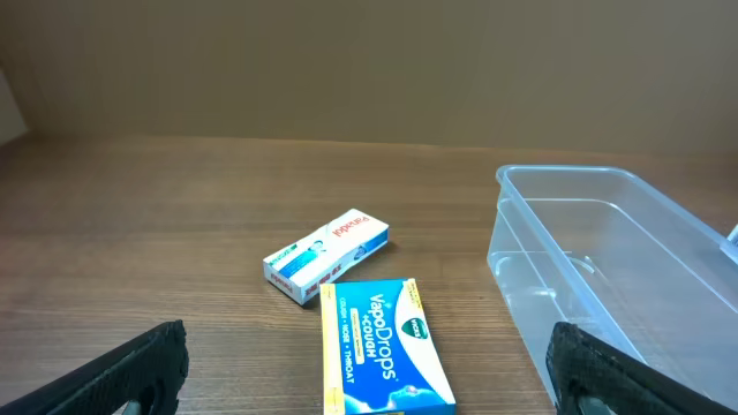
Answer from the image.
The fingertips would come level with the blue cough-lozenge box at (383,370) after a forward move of 3.9 inches.
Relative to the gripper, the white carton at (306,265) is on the left.
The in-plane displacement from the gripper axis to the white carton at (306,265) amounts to 2.1 inches to the left and 4.5 inches down.
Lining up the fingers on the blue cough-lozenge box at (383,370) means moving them 0.4 inches to the right and 5.0 inches down.
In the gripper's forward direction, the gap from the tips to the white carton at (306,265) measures 7.8 inches.
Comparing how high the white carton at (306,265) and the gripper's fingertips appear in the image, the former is higher.
